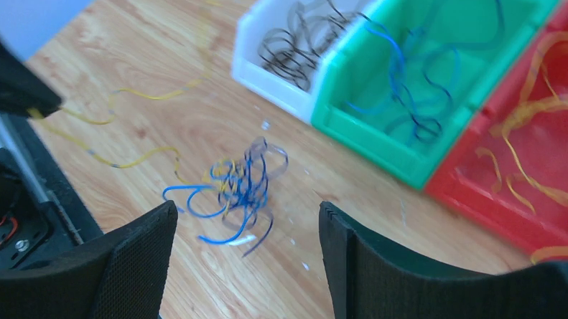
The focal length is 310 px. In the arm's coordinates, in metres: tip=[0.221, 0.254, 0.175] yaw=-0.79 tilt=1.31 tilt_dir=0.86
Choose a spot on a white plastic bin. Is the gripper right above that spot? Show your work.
White plastic bin: pixel (264, 18)
Spot straight below the gripper: (301, 260)
Offset right in the image ≈ -0.018 m
Offset up in the image ≈ 0.253 m
Image right, in the arm's axes = (cos(yaw), sin(yaw)) = (cos(-0.79), sin(-0.79)) = (0.704, -0.710)
Image up, in the arm's axes = (-sin(yaw), cos(yaw)) = (0.710, 0.704)
Move = offset right × image right + offset up × image up = -0.018 × (0.704, -0.710) + 0.253 × (0.710, 0.704) = (0.167, 0.191) m
Target = tip + move = (0.221, 0.254) + (0.167, 0.191) = (0.388, 0.445) m
Length of the move = √(0.167² + 0.191²) = 0.254 m
Lined up (within 0.02 m)? 0.254 ≥ 0.02, so no
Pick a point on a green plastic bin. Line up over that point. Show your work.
Green plastic bin: pixel (355, 82)
Spot straight below the gripper: (301, 260)
Offset right in the image ≈ 0.070 m
Offset up in the image ≈ 0.169 m
Image right, in the arm's axes = (cos(yaw), sin(yaw)) = (cos(-0.79), sin(-0.79)) = (0.704, -0.710)
Image up, in the arm's axes = (-sin(yaw), cos(yaw)) = (0.710, 0.704)
Move = offset right × image right + offset up × image up = 0.070 × (0.704, -0.710) + 0.169 × (0.710, 0.704) = (0.169, 0.069) m
Target = tip + move = (0.221, 0.254) + (0.169, 0.069) = (0.390, 0.323) m
Length of the move = √(0.169² + 0.069²) = 0.183 m
Lined up to begin with (within 0.02 m)? 0.183 ≥ 0.02, so no
